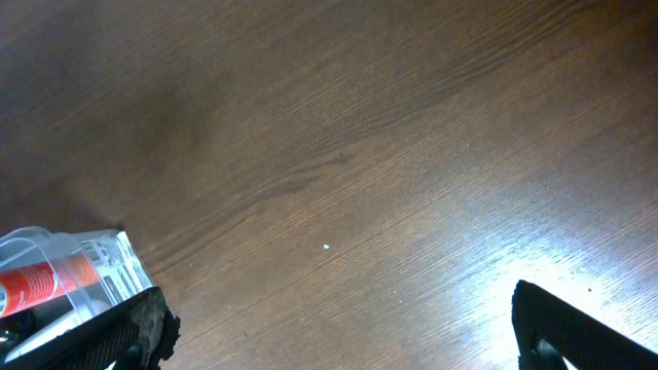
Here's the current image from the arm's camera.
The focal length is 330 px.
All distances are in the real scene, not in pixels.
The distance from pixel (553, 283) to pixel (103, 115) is 0.461 m.
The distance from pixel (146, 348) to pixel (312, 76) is 0.279 m.
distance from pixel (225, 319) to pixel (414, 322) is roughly 0.181 m
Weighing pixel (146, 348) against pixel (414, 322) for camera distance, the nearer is pixel (146, 348).
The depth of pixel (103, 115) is 0.326 m.
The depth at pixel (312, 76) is 0.318 m.
